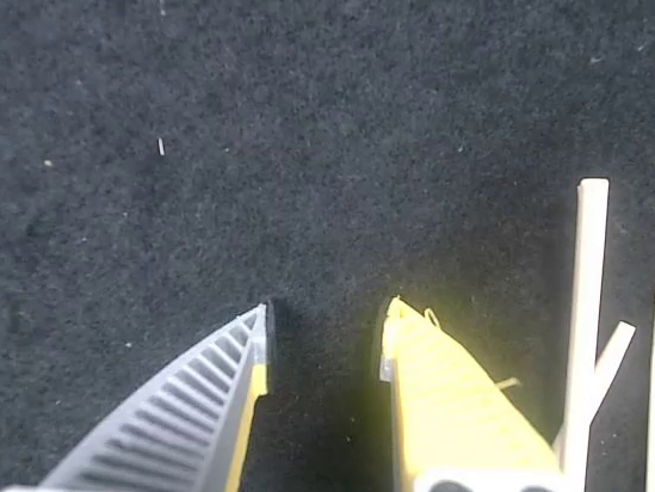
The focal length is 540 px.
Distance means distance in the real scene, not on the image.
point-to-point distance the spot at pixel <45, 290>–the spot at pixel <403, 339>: 9 centimeters
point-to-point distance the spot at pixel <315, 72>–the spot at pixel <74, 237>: 7 centimeters
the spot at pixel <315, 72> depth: 13 centimeters
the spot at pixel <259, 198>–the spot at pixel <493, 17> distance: 7 centimeters
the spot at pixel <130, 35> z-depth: 13 centimeters
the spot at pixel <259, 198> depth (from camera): 14 centimeters
